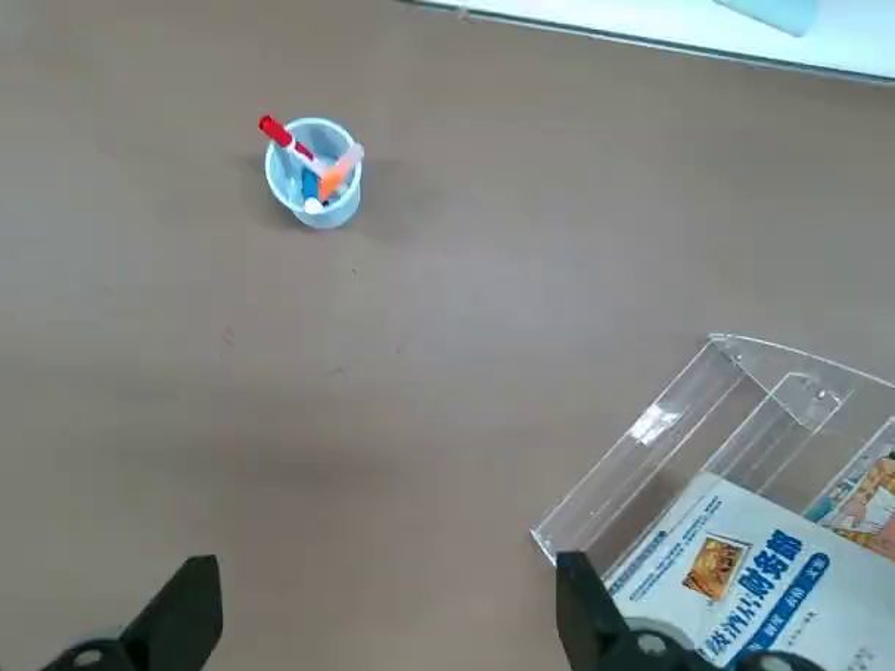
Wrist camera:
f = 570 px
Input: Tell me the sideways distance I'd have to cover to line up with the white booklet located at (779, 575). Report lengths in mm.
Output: Around 293mm right.
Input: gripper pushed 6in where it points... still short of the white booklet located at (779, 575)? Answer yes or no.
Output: Yes
